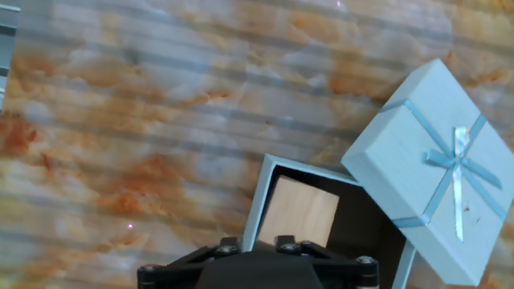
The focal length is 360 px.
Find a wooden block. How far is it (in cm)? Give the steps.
Location: (300, 213)
Opposite edges: (268, 207), (330, 228)
Span in the image = √((330 - 268)² + (228 - 207)²) = 65 px
Physical span ≈ 5.9 cm
Distance = focal length · physical span / span in the image = 360 · 5.9 / 65 = 32.7 cm
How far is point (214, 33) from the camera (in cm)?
36.3
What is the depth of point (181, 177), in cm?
37.2
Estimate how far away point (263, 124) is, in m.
0.38
